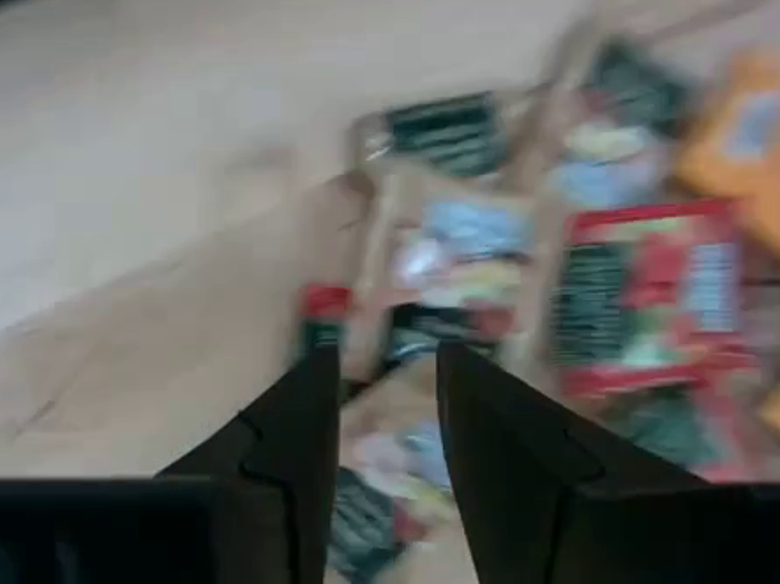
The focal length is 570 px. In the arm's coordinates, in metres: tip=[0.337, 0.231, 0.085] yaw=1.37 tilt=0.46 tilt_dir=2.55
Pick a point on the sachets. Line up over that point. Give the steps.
Sachets: at (637, 284)
Going straight down, the gripper lands at: (324, 347)
Gap right in the image ≈ 0.114 m
Gap up in the image ≈ 0.021 m
Image right, in the arm's axes = (cos(yaw), sin(yaw)) = (cos(1.37), sin(1.37)) = (0.199, 0.980)
Image up, in the arm's axes = (-sin(yaw), cos(yaw)) = (-0.980, 0.199)
Move = gap right × image right + gap up × image up = 0.114 × (0.199, 0.980) + 0.021 × (-0.980, 0.199) = (0.002, 0.116) m
Goal = tip + move = (0.337, 0.231) + (0.002, 0.116) = (0.339, 0.347) m
Distance to move = √(0.002² + 0.116²) = 0.116 m
Lined up before moving (within 0.02 m)? 0.116 ≥ 0.02, so no
